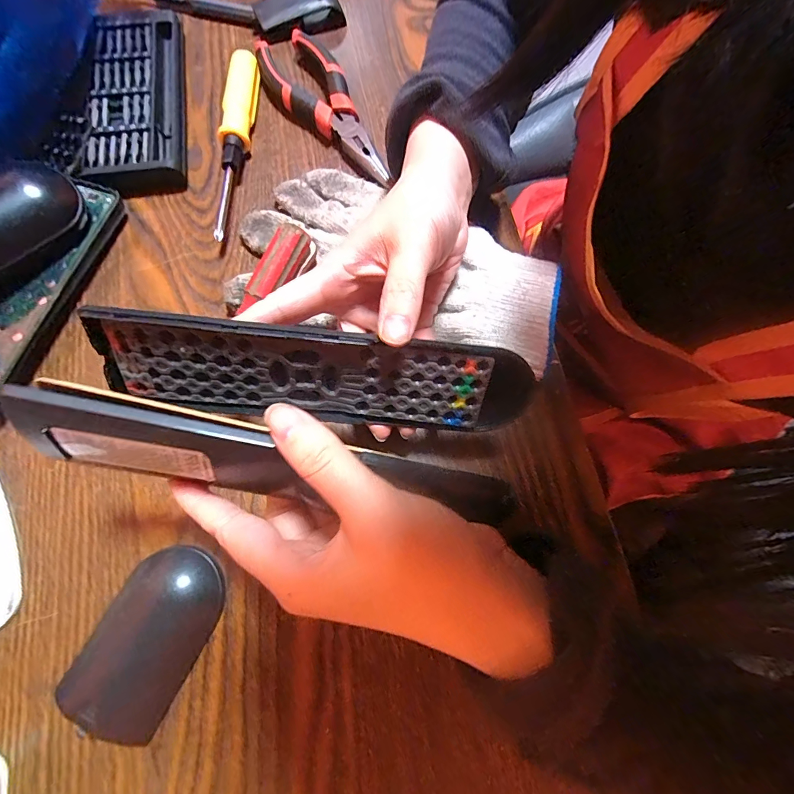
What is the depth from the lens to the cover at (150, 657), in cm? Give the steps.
Edges: (203, 549), (91, 737)
Actual span parallel to the image plane: about 10.3 cm
Span in pixels = sqrt((203 - 91)^2 + (737 - 549)^2) = 219 px
Focal length: about 390 px
Depth = focal length * actual span / span in pixels = 390 * 10.3 / 219 = 18.3 cm
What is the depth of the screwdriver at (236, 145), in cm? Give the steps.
Edges: (246, 50), (221, 243)
Actual span parallel to the image plane: about 13.4 cm
Span in pixels = sqrt((246 - 221)^2 + (243 - 50)^2) = 195 px
Depth = focal length * actual span / span in pixels = 390 * 13.4 / 195 = 26.8 cm
